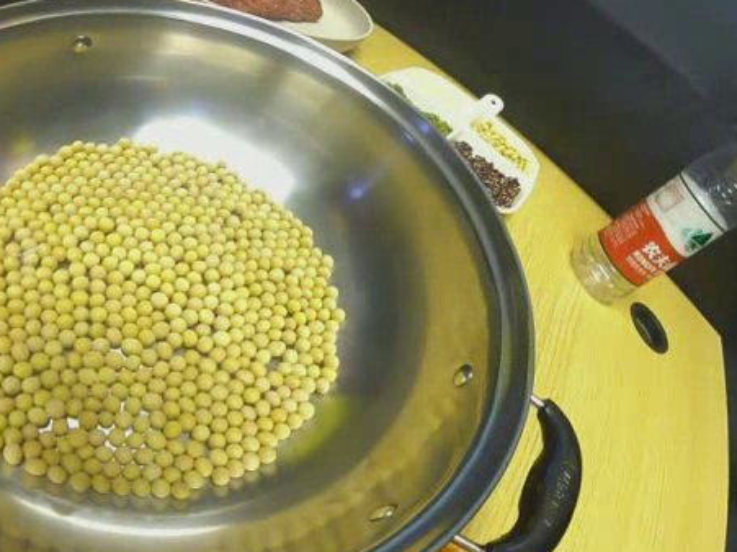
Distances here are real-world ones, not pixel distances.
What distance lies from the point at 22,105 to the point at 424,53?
1.500 feet

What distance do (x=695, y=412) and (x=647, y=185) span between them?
0.891 ft

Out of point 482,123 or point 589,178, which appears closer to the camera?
point 482,123

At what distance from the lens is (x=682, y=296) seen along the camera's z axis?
0.52 metres

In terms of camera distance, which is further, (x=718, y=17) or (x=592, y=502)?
(x=718, y=17)

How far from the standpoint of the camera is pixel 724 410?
16.10 inches

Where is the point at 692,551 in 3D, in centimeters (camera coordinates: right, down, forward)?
(21.9, 20.6, 26.0)

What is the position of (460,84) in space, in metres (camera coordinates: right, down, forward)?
(0.096, -0.241, 0.536)

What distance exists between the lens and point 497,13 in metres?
0.47

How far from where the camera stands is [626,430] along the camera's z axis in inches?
12.01

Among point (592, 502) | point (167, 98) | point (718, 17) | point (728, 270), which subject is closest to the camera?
point (167, 98)

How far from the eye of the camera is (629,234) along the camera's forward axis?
36.9 centimetres

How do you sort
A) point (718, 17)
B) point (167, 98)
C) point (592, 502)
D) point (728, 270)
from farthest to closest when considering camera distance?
point (728, 270)
point (718, 17)
point (592, 502)
point (167, 98)

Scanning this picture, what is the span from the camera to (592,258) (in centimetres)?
39.2

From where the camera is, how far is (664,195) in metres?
0.35

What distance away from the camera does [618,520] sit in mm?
248

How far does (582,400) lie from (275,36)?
0.947 feet

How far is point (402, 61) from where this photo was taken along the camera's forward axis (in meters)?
0.50

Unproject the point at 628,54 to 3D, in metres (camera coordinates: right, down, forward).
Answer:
(0.248, -0.258, 0.435)

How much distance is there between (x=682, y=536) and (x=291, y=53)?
0.40 m

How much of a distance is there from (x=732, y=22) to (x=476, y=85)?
0.29 meters

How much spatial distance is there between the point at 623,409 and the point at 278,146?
0.942ft

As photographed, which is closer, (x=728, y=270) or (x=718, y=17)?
(x=718, y=17)
